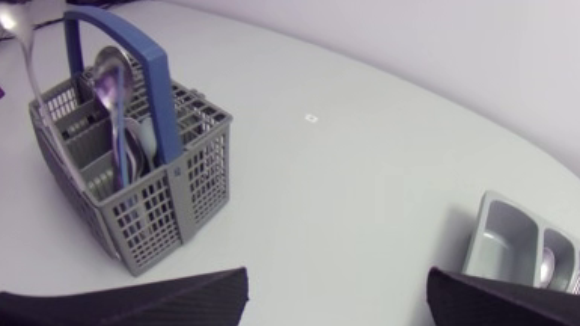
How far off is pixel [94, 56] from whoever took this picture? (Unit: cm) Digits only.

64.7

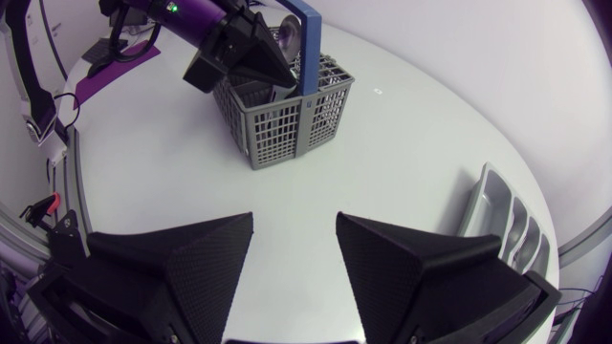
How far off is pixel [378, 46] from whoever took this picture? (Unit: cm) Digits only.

63.8

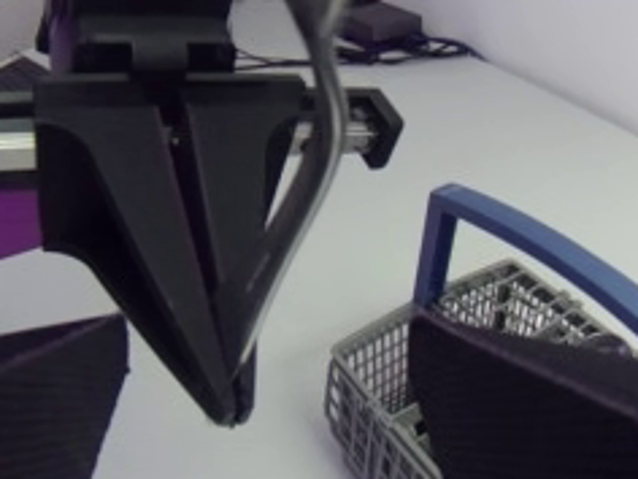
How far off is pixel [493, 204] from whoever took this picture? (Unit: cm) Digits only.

30.5

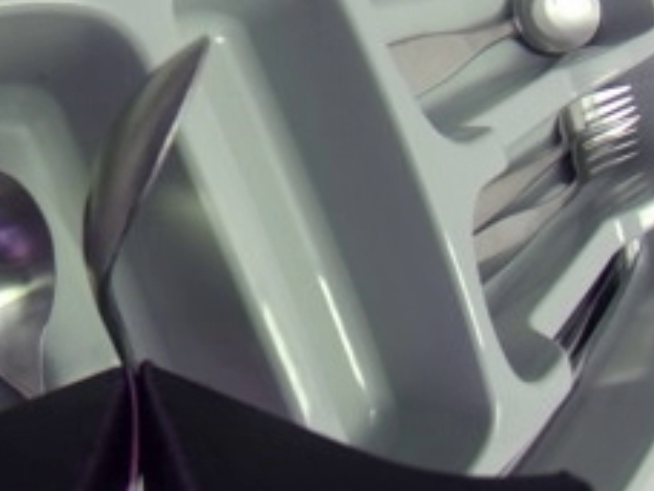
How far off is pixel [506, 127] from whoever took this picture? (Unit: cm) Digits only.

21.3

